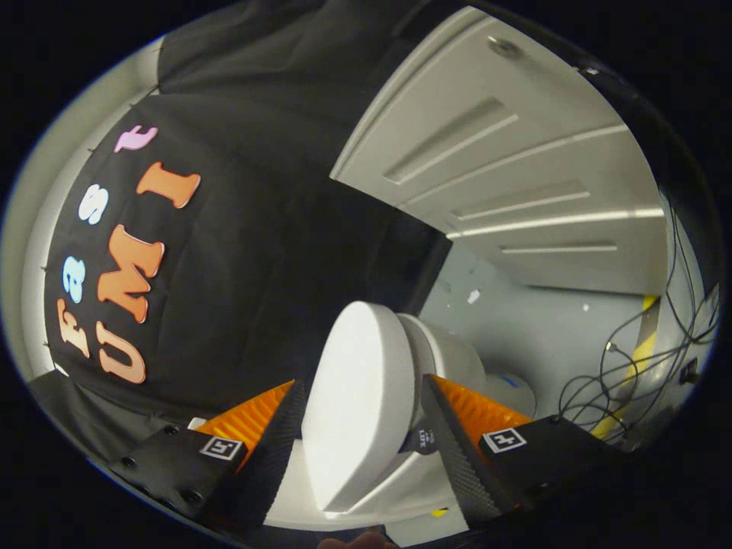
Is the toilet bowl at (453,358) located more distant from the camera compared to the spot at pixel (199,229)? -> no
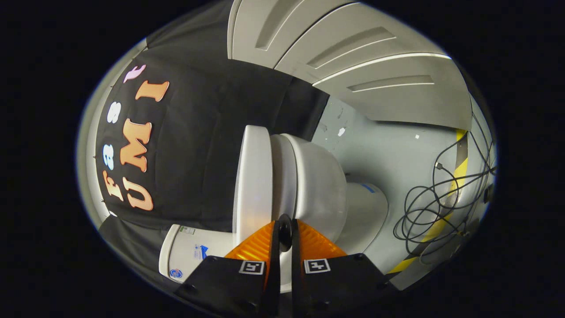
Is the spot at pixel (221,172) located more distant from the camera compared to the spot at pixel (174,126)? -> yes
